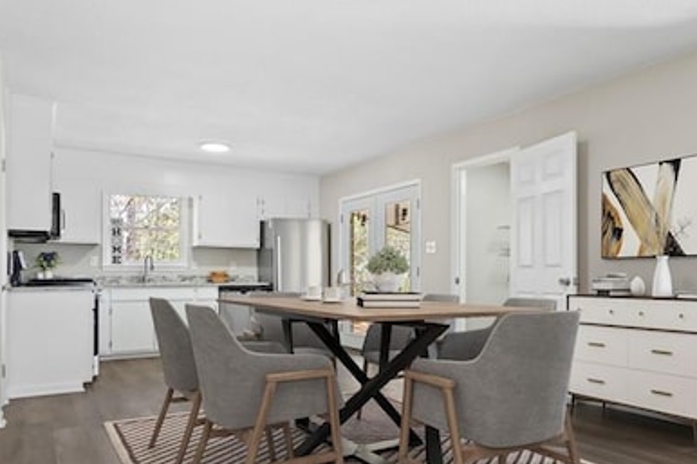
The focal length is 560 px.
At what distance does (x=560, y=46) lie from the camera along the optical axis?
355cm

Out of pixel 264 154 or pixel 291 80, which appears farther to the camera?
pixel 264 154

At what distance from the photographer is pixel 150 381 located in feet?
17.1

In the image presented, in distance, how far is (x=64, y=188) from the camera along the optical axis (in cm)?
687

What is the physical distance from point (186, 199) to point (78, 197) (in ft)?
4.09

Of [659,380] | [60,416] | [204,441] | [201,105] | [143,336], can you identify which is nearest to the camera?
[204,441]

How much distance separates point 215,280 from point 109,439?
4331 mm

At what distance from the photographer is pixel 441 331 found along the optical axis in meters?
2.25

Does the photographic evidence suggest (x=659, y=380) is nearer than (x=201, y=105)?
Yes

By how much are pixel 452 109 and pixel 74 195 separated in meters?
4.54

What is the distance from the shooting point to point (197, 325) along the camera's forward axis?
2.16 meters

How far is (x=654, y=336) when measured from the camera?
3159 millimetres

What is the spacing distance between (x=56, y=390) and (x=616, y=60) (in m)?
5.00

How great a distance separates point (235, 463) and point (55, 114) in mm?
4006

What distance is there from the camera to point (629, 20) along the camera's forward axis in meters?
3.15

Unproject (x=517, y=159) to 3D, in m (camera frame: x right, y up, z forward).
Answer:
(1.45, 0.61, 4.67)

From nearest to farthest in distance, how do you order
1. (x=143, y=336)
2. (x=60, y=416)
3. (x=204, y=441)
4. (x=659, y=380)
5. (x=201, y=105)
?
(x=204, y=441), (x=659, y=380), (x=60, y=416), (x=201, y=105), (x=143, y=336)

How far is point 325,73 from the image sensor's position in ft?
13.8

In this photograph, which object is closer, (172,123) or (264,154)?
(172,123)

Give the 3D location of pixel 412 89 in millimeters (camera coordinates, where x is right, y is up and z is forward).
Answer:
(529, 1123, 4512)

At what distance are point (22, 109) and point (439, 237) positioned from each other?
3.87 meters

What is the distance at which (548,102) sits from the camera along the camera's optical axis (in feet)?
15.2

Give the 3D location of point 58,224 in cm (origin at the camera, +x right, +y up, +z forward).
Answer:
(-294, 5, 613)
